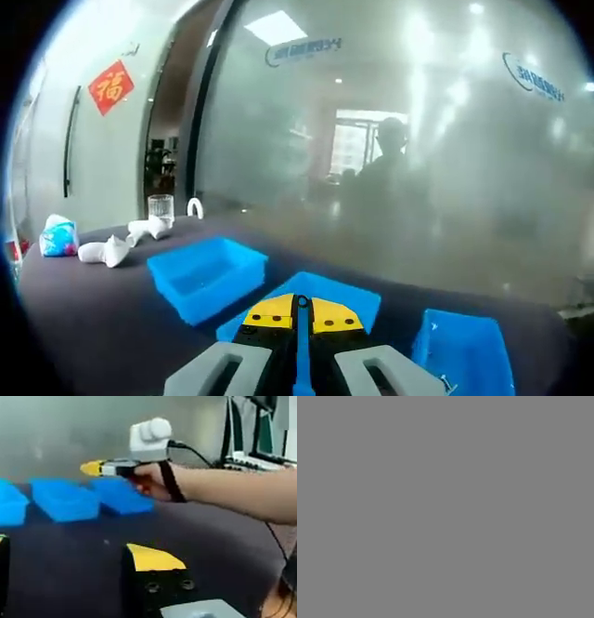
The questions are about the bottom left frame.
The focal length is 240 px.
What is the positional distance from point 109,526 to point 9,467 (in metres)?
0.383

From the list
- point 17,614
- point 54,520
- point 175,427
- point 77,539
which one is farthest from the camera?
point 175,427

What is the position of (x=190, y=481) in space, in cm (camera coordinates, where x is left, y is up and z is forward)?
(-7.4, 4.1, 42.4)

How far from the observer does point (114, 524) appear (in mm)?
554

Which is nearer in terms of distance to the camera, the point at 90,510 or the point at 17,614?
the point at 17,614

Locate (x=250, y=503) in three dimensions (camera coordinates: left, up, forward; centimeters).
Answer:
(-18.2, -0.5, 40.1)

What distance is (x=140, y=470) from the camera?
0.434 metres

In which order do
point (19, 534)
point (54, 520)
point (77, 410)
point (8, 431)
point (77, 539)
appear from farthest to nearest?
point (77, 410)
point (8, 431)
point (54, 520)
point (77, 539)
point (19, 534)

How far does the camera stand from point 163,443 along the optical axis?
41.3 centimetres

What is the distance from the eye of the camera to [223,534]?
60.0 centimetres

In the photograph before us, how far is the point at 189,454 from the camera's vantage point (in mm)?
1314

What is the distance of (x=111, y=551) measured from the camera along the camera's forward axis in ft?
1.399

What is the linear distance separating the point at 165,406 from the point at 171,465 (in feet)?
2.403

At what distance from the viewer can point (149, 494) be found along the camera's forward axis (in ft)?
1.540

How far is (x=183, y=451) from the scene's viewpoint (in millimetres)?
1258

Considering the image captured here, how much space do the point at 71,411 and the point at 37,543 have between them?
20.61 inches

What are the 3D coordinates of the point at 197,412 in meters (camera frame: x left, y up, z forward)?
(-0.293, 0.499, 1.262)

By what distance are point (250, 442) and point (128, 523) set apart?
1.162 meters

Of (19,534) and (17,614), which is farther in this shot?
(19,534)

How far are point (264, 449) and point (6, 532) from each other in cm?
149.3

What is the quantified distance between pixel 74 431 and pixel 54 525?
423 mm

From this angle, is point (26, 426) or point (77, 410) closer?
point (26, 426)

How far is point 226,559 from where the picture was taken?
0.464 m
